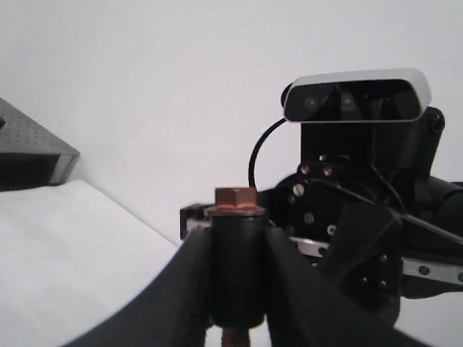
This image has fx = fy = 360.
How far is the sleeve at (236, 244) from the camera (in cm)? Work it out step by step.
Physical size ≈ 4.0 cm
Edges: (236, 188), (236, 328)
Apparent size = 328 - 188 = 140 px
Depth = focal length * physical size / apparent size = 360 * 4.0 / 140 = 10.3 cm
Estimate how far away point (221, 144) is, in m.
0.77
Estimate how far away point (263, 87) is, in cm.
74.2
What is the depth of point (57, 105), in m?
0.86
